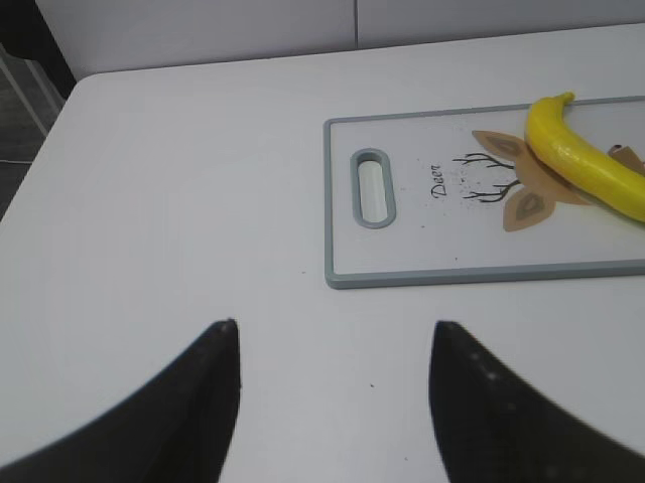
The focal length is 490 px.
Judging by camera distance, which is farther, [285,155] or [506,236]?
[285,155]

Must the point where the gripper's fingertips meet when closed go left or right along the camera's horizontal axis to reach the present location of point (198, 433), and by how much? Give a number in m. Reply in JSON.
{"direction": "left", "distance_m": 0.025}

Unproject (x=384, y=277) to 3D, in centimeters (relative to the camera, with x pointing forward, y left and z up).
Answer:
(41.1, -4.9, -4.2)

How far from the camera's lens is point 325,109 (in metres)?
0.587

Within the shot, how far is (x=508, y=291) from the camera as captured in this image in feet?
1.323

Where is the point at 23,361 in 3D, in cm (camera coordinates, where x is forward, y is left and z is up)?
(39.6, 23.9, -10.7)

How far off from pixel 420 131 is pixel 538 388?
292 mm

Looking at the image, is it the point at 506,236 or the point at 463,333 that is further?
the point at 506,236

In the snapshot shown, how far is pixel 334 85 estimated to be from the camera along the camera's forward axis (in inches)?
24.40

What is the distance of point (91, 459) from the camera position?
65 millimetres

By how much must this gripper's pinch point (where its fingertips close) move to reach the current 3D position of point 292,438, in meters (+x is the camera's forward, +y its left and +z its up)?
(0.219, 0.025, -0.112)

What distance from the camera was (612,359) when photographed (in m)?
0.358

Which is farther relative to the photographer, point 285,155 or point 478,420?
point 285,155

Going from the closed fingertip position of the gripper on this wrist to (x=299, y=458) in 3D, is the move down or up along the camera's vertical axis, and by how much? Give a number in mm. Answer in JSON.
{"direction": "down", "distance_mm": 121}

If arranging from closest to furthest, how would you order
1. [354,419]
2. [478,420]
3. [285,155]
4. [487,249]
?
[478,420] < [354,419] < [487,249] < [285,155]

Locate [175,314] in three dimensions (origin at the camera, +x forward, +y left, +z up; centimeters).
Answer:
(41.3, 12.5, -7.3)

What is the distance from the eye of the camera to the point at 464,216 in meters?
0.450

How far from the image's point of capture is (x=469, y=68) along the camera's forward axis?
2.025ft

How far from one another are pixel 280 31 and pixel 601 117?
0.402 m

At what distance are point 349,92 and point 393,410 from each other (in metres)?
0.393

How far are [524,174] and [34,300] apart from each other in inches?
18.20

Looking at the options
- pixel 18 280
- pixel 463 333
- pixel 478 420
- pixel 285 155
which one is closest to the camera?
pixel 478 420

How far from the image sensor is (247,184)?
511 millimetres

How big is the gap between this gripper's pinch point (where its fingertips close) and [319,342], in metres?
0.271

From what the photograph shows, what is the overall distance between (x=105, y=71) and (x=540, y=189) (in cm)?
58.4

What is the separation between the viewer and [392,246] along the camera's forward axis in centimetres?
43.5

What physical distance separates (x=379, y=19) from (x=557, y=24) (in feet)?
0.783
